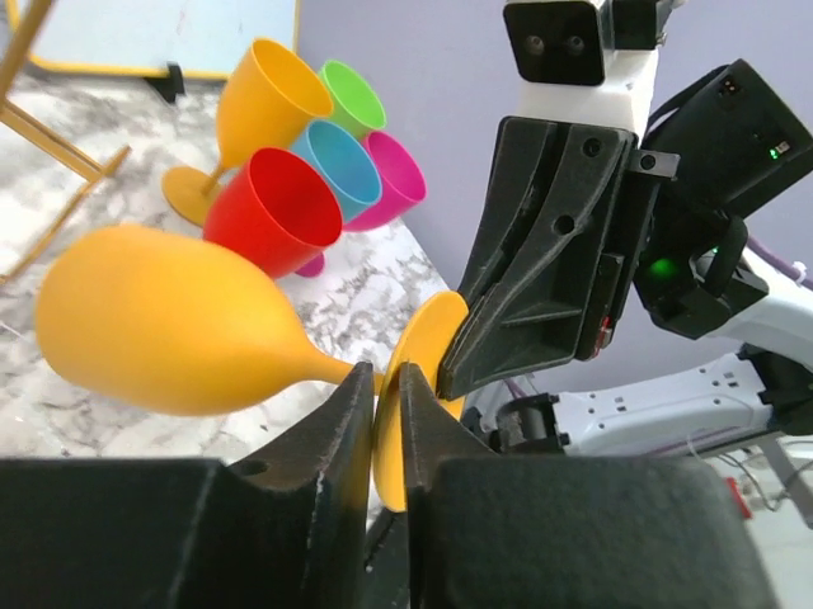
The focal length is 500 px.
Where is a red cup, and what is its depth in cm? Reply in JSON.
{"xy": [249, 216], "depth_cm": 32.4}
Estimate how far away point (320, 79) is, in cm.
48.0
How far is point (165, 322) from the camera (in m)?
0.186
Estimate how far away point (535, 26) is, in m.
0.202
